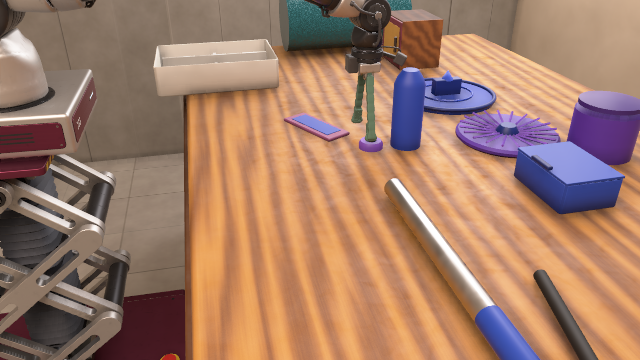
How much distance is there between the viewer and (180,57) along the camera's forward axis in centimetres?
162.9

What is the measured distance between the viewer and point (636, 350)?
0.681m

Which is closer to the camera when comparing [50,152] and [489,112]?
[50,152]

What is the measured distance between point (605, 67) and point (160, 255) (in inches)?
82.81

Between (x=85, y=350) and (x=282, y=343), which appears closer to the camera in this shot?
(x=282, y=343)

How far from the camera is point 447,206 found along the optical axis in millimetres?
998

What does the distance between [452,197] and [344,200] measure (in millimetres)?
210

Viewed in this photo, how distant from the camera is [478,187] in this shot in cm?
106.2

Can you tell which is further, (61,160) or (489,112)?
(489,112)

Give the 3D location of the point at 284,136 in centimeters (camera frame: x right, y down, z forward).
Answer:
(-8.7, -10.6, 129.2)

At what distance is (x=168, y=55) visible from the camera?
174.4 cm

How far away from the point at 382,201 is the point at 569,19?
6.842 feet

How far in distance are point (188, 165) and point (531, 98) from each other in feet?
3.235

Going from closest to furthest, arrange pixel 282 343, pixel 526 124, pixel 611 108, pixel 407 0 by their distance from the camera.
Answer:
pixel 282 343 < pixel 611 108 < pixel 526 124 < pixel 407 0

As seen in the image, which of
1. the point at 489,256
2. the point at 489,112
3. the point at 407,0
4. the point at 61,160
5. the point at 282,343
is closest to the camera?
the point at 282,343

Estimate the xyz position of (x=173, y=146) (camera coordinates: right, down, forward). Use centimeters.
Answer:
(-80.7, -18.4, 291.8)

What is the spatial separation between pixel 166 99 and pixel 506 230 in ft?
7.354

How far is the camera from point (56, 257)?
3.430 feet

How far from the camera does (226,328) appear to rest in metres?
0.719

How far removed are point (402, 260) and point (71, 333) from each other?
83.1 centimetres

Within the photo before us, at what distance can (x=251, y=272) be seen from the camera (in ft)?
2.710

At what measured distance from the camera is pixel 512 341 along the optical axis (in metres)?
0.643

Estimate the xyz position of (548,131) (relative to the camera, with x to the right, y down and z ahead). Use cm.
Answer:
(54.5, -11.6, 126.5)
